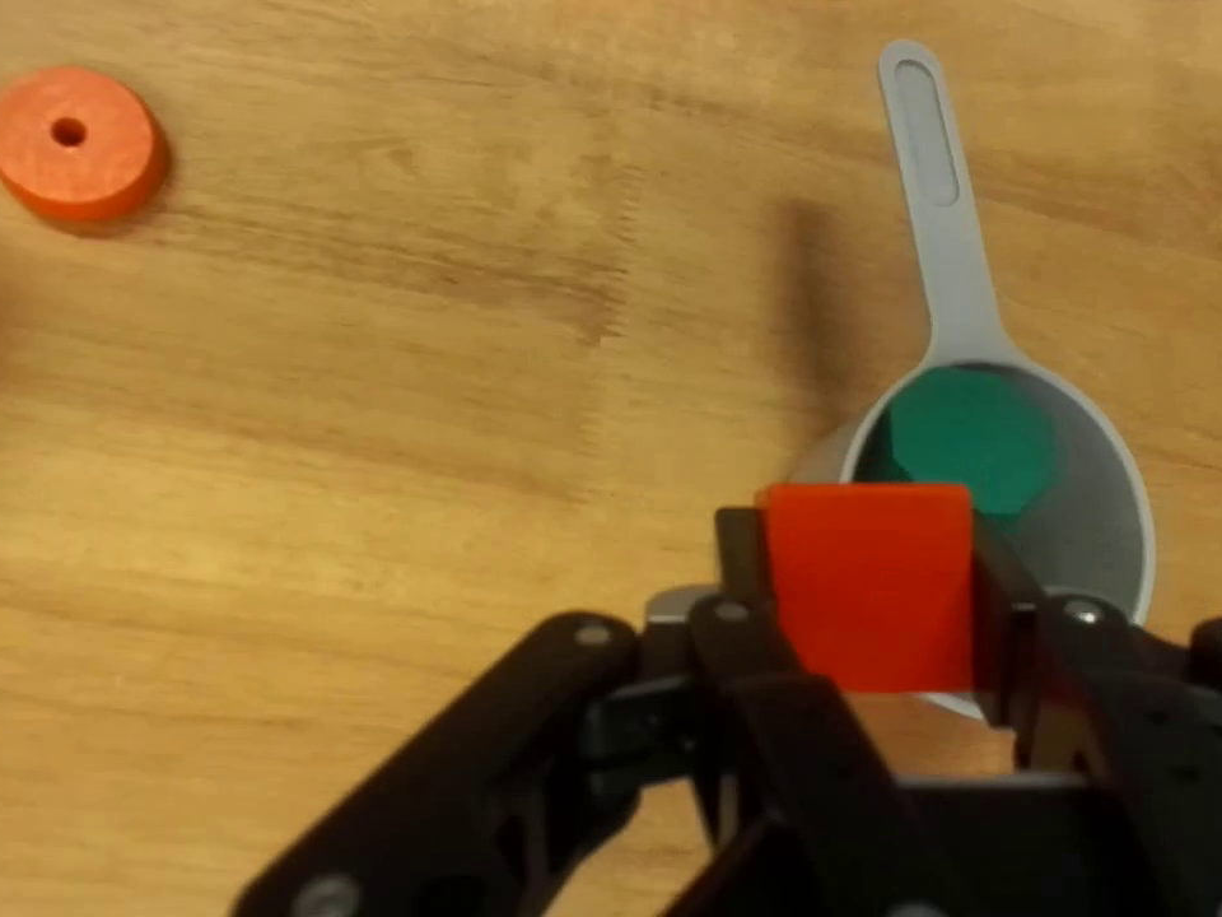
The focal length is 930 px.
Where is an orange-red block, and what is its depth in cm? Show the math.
Location: (870, 543)
Edge pixels: (866, 484), (866, 690)
Size in pixels = 690 − 484 = 206 px
Actual size ≈ 3.2 cm
Depth = focal length × actual size ÷ size in pixels = 930 × 3.2 ÷ 206 = 14.4 cm
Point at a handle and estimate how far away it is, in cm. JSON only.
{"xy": [960, 297], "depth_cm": 22.8}
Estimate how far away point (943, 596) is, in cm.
14.7
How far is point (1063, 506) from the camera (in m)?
0.25
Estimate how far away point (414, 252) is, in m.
0.25
